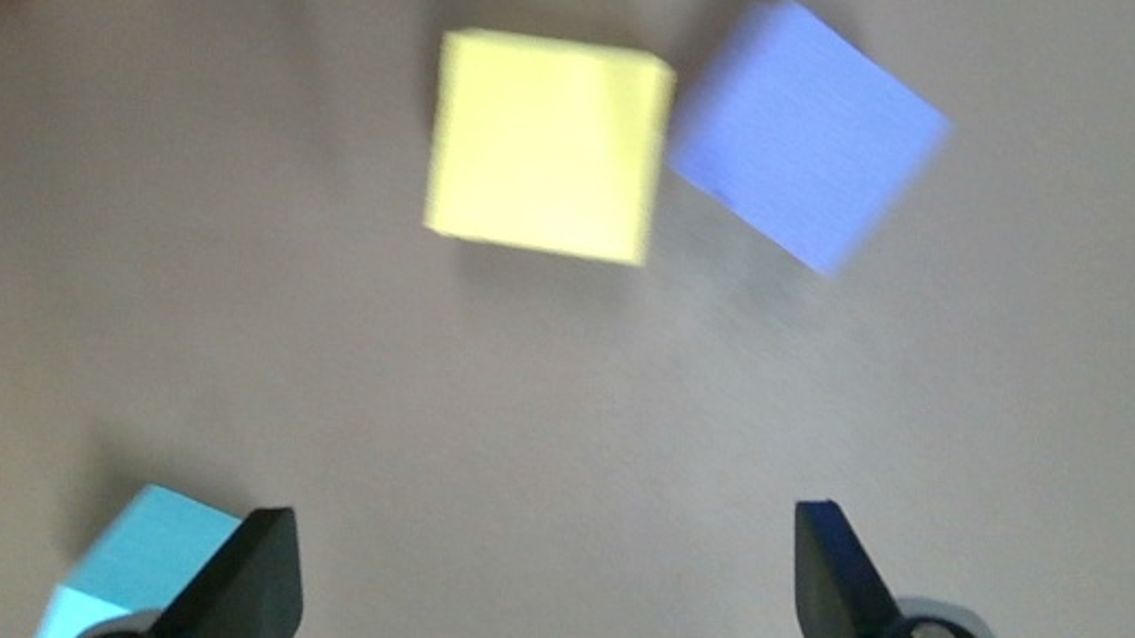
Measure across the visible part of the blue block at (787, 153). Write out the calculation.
True span ~ 5.8 cm
Edges: (740, 216), (862, 54)
Apparent span = sqrt((862 - 740)**2 + (216 - 54)**2) = 203 px
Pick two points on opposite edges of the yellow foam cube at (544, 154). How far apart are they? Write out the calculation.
True span ~ 6.1 cm
Edges: (530, 246), (562, 42)
Apparent span = sqrt((562 - 530)**2 + (246 - 42)**2) = 206 px
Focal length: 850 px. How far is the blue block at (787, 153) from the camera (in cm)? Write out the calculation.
Depth = focal length * true span / apparent span = 850 * 5.8 / 203 = 24.3 cm
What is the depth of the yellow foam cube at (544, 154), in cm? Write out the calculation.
Depth = focal length * true span / apparent span = 850 * 6.1 / 206 = 25.2 cm
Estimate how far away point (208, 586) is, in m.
0.119
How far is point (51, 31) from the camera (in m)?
0.292
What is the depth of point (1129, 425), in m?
0.335
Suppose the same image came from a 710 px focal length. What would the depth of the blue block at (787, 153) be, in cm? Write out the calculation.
Depth = focal length * true span / apparent span = 710 * 5.8 / 203 = 20.3 cm
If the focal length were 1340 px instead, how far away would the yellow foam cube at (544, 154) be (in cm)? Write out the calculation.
Depth = focal length * true span / apparent span = 1340 * 6.1 / 206 = 39.7 cm
